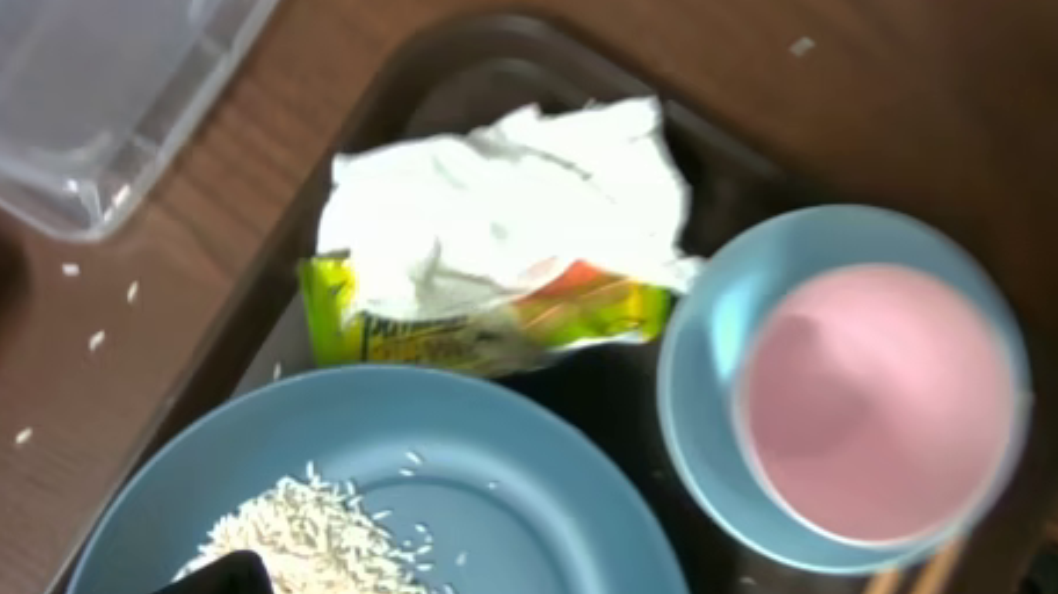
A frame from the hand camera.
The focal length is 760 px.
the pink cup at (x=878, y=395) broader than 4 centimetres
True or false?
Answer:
True
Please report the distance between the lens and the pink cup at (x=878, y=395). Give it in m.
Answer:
0.22 metres
